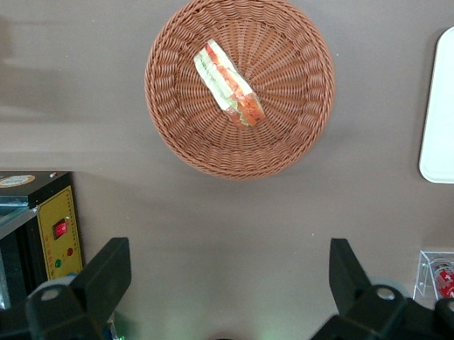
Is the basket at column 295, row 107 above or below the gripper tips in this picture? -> above
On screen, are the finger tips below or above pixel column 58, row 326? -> above
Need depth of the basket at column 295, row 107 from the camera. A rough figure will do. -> 570 millimetres
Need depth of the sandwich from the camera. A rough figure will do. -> 467 millimetres
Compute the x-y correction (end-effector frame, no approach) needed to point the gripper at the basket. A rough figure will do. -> 77 millimetres to the right, then 29 millimetres up
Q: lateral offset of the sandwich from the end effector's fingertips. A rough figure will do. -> 27 millimetres to the left
